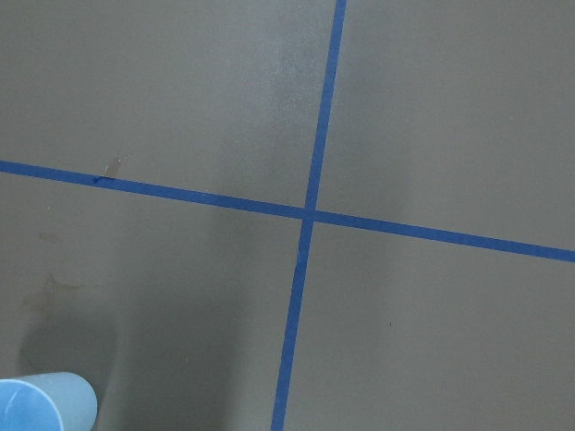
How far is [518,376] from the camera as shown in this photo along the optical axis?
1.228 feet

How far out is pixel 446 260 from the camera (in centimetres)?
38.8

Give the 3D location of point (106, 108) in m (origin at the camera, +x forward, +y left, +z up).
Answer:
(0.394, 0.168, 0.100)

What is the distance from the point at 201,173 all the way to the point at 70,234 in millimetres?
126

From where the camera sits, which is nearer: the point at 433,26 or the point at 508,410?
the point at 508,410

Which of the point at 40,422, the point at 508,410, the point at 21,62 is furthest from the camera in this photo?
the point at 21,62

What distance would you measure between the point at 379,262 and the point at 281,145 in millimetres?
140

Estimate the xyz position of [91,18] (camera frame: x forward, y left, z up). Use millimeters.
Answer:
(408, 190, 190)

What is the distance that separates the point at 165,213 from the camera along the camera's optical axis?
381 mm

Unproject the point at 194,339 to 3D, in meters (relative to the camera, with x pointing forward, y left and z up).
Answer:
(0.364, 0.079, -0.106)

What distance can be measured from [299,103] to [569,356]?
13.19 inches

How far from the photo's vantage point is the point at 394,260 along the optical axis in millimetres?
385

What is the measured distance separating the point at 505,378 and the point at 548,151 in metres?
0.217

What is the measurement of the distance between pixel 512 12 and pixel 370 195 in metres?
0.248

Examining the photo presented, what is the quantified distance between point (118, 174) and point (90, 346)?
150 mm

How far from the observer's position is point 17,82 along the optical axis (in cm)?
39.3

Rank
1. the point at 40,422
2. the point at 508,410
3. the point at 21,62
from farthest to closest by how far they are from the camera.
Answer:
1. the point at 21,62
2. the point at 508,410
3. the point at 40,422

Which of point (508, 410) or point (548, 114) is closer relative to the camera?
point (508, 410)

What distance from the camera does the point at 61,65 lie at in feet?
1.307

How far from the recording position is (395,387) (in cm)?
36.7

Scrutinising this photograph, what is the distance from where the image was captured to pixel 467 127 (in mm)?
411

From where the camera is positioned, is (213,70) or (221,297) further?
(213,70)

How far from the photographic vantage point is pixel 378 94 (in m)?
0.411
